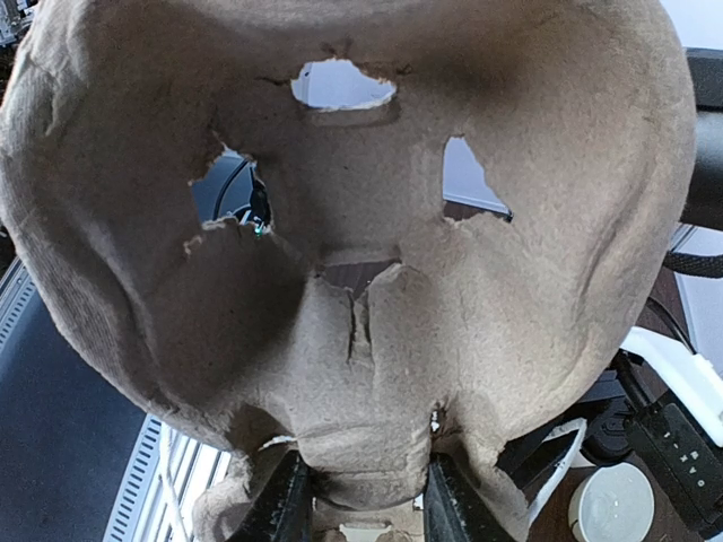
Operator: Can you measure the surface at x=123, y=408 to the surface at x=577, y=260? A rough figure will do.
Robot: 0.54 metres
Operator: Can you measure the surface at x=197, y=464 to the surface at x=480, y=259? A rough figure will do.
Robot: 0.45 metres
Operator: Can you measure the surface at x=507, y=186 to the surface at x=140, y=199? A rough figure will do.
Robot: 0.07 metres
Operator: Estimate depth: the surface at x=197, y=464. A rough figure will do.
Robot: 0.39 metres
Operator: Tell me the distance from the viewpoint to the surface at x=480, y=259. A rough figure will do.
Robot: 0.09 metres
